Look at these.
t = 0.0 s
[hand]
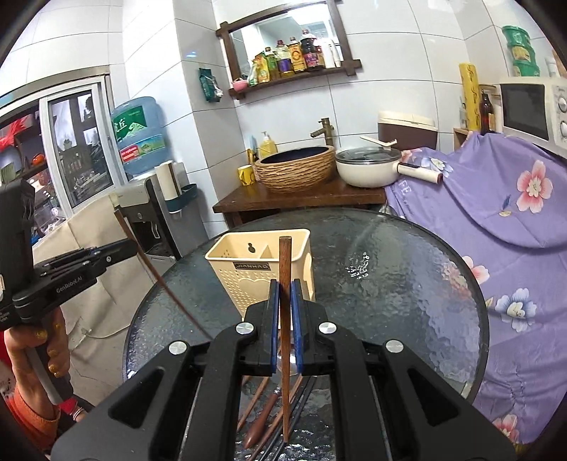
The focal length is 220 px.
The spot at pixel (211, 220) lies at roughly 46.8 in from the camera.
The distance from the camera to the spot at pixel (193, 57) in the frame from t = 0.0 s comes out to 32.0 in.
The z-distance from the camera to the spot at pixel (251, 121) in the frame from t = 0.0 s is 48.6 in.
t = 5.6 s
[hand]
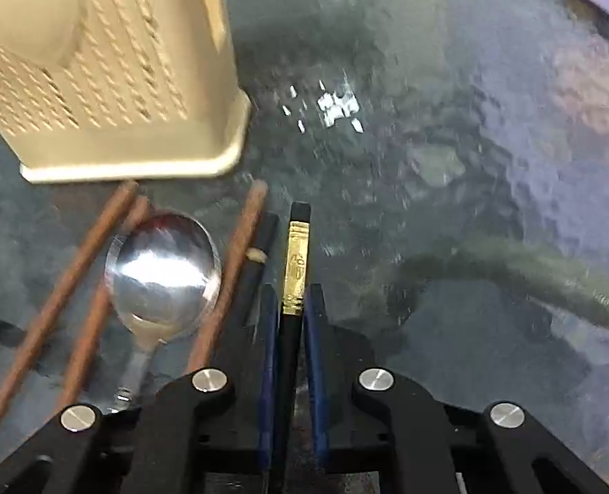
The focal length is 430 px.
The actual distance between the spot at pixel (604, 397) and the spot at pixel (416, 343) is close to 3.2 in.
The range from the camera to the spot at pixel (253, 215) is 6.9 in.
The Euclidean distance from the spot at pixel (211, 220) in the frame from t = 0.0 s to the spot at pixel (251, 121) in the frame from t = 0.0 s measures 25.8 in.
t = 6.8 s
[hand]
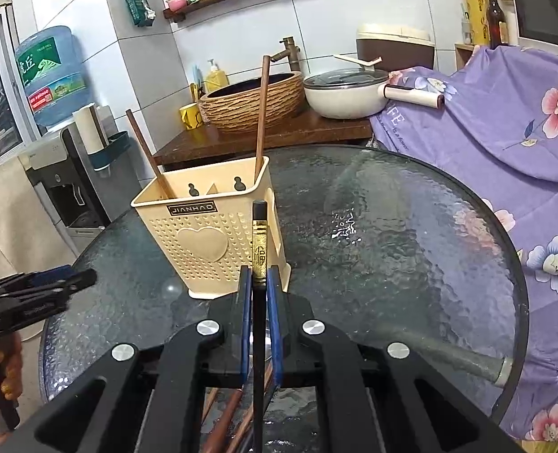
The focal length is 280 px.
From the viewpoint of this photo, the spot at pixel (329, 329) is 3.2 in away.
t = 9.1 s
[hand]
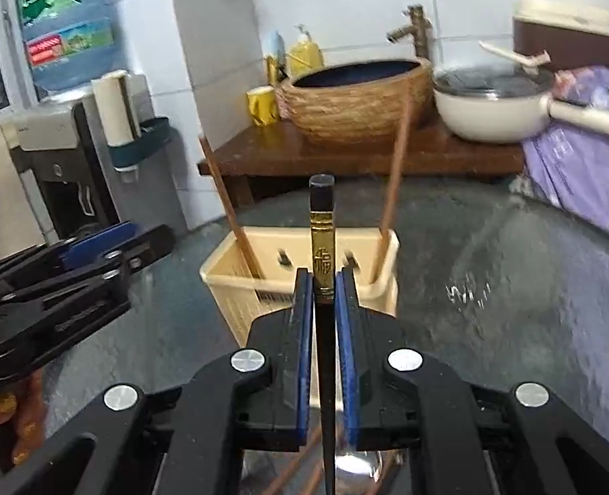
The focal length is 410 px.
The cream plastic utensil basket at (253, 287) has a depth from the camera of 11.9 in.
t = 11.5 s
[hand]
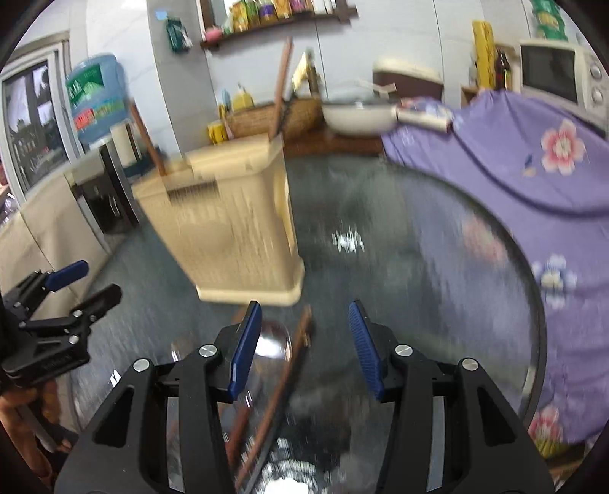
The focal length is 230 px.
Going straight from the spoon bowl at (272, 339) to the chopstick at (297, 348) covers 1.0 in.
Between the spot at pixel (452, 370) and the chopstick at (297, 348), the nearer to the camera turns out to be the spot at pixel (452, 370).
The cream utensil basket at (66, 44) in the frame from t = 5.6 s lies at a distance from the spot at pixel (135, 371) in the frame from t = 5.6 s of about 5.1 in.
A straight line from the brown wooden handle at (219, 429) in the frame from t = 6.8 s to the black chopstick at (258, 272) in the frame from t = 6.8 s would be 7.5 in long.
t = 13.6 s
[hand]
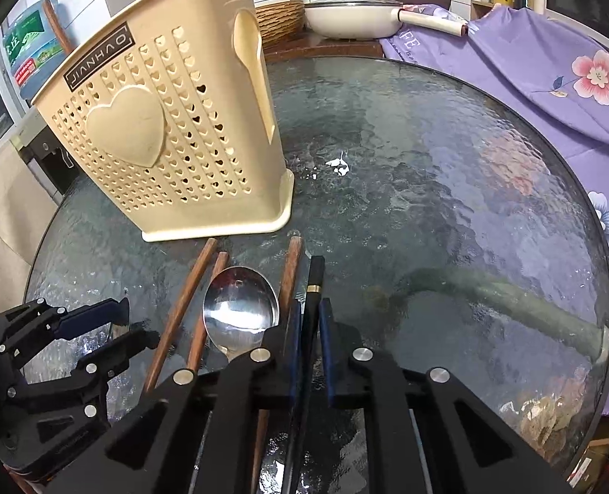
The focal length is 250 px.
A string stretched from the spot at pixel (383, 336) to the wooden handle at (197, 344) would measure 4.0 in.
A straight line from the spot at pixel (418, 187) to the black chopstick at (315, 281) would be 4.3 in long.
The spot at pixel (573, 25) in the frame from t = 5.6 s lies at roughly 10.5 in from the camera.
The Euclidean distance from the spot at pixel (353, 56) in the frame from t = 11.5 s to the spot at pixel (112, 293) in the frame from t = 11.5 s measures 47.6 in.
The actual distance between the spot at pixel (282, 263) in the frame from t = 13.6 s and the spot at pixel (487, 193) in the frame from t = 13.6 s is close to 6.6 in.
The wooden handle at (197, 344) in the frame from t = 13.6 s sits 5.0 in from the camera.
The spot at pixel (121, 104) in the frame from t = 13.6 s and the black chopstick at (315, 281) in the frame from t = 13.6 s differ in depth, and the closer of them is the spot at pixel (121, 104) in the frame from t = 13.6 s.
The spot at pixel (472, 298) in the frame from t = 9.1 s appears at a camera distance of 17.8 in.
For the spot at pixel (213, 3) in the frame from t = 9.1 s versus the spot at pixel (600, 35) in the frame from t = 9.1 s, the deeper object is the spot at pixel (213, 3) in the frame from t = 9.1 s.
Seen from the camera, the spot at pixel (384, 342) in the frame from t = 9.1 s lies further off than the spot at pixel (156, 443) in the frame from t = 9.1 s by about 0.9 in.
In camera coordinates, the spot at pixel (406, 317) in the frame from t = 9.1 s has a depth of 17.9 in.
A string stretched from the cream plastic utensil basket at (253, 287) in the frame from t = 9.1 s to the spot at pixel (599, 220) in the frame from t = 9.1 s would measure 25.9 in.
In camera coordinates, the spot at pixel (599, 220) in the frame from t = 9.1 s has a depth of 24.3 in.
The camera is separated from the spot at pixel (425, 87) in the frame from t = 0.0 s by 31.6 in.
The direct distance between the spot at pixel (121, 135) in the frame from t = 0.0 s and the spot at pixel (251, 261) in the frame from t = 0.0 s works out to 40.5 in.
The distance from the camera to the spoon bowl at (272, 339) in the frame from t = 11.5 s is 7.6 in.
